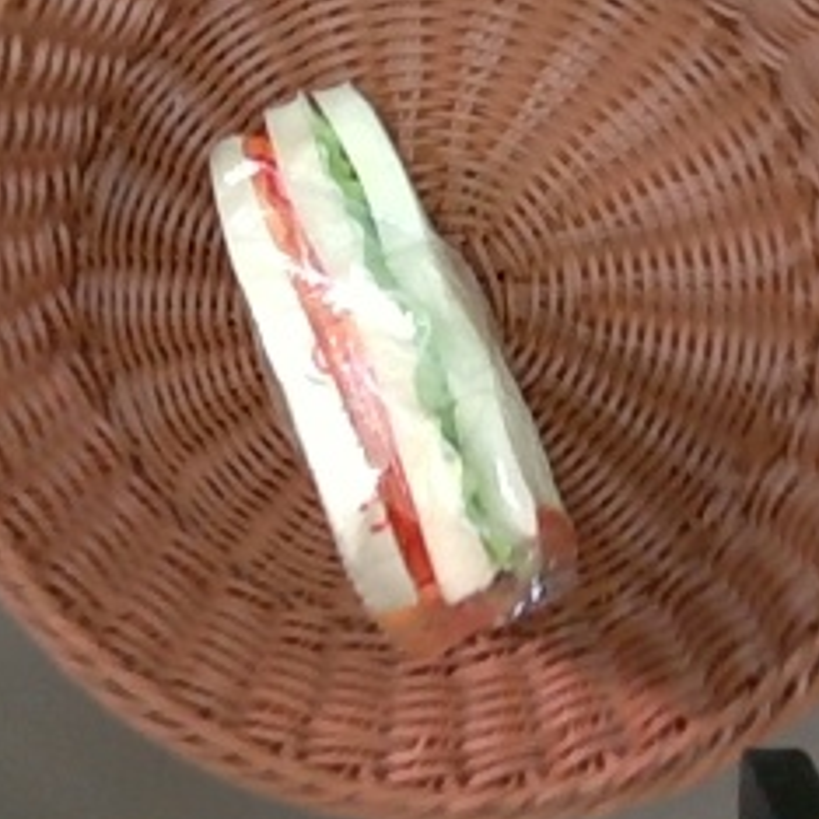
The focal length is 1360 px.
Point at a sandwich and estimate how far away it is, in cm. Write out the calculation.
Location: (390, 383)
Endpoints: (287, 406), (488, 325)
Size in pixels = √((488 - 287)² + (406 - 325)²) = 217 px
Actual size ≈ 5.2 cm
Depth = focal length × actual size / size in pixels = 1360 × 5.2 / 217 = 32.6 cm
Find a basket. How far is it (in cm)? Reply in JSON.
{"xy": [792, 236], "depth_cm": 38.4}
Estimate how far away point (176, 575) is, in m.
0.41
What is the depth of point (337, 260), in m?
0.34
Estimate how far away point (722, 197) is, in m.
0.38
